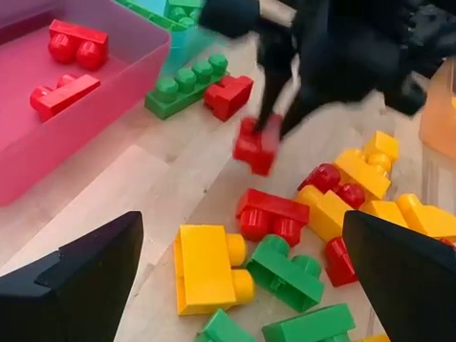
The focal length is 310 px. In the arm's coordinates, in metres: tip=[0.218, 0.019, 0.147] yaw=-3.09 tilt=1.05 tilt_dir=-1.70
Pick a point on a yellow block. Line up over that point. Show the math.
Yellow block: pixel (214, 287)
Going straight down, the gripper lands at: (162, 331)
Offset right in the picture: about 0.032 m
Offset up in the picture: about 0.027 m
Picture right, in the arm's axes = (cos(yaw), sin(yaw)) = (cos(-3.09), sin(-3.09)) = (-0.999, -0.052)
Picture up, in the arm's axes = (-sin(yaw), cos(yaw)) = (0.052, -0.999)
Move = offset right * picture right + offset up * picture up = 0.032 * (-0.999, -0.052) + 0.027 * (0.052, -0.999) = (-0.031, -0.029) m
New position = tip + move = (0.218, 0.019) + (-0.031, -0.029) = (0.187, -0.010) m
Length of the move = sqrt((-0.031)^2 + (-0.029)^2) = 0.042 m
Lined up before moving (within 0.02 m)? 0.042 >= 0.02, so no
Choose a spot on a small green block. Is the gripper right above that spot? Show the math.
Small green block: pixel (284, 276)
Going straight down, the gripper lands at: (162, 331)
Offset right in the picture: about 0.091 m
Offset up in the picture: about 0.040 m
Picture right, in the arm's axes = (cos(yaw), sin(yaw)) = (cos(-3.09), sin(-3.09)) = (-0.999, -0.052)
Picture up, in the arm's axes = (-sin(yaw), cos(yaw)) = (0.052, -0.999)
Move = offset right * picture right + offset up * picture up = 0.091 * (-0.999, -0.052) + 0.040 * (0.052, -0.999) = (-0.089, -0.045) m
New position = tip + move = (0.218, 0.019) + (-0.089, -0.045) = (0.129, -0.026) m
Length of the move = sqrt((-0.089)^2 + (-0.045)^2) = 0.100 m
Lined up (within 0.02 m)? 0.100 >= 0.02, so no
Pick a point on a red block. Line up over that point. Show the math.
Red block: pixel (270, 214)
Going straight down, the gripper lands at: (162, 331)
Offset right in the picture: about 0.086 m
Offset up in the picture: about 0.099 m
Picture right, in the arm's axes = (cos(yaw), sin(yaw)) = (cos(-3.09), sin(-3.09)) = (-0.999, -0.052)
Picture up, in the arm's axes = (-sin(yaw), cos(yaw)) = (0.052, -0.999)
Move = offset right * picture right + offset up * picture up = 0.086 * (-0.999, -0.052) + 0.099 * (0.052, -0.999) = (-0.081, -0.103) m
New position = tip + move = (0.218, 0.019) + (-0.081, -0.103) = (0.137, -0.084) m
Length of the move = sqrt((-0.081)^2 + (-0.103)^2) = 0.131 m
Lined up before moving (within 0.02 m)? 0.131 >= 0.02, so no
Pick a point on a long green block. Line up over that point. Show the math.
Long green block: pixel (178, 91)
Going straight down, the gripper lands at: (162, 331)
Offset right in the picture: about -0.011 m, after correcting for the viewing angle (in raw pixels, the point is right of the landing spot)
Offset up in the picture: about 0.256 m
Picture right, in the arm's axes = (cos(yaw), sin(yaw)) = (cos(-3.09), sin(-3.09)) = (-0.999, -0.052)
Picture up, in the arm's axes = (-sin(yaw), cos(yaw)) = (0.052, -0.999)
Move = offset right * picture right + offset up * picture up = -0.011 * (-0.999, -0.052) + 0.256 * (0.052, -0.999) = (0.024, -0.255) m
New position = tip + move = (0.218, 0.019) + (0.024, -0.255) = (0.242, -0.236) m
Length of the move = sqrt(0.024^2 + (-0.255)^2) = 0.256 m
Lined up before moving (within 0.02 m)? 0.256 >= 0.02, so no
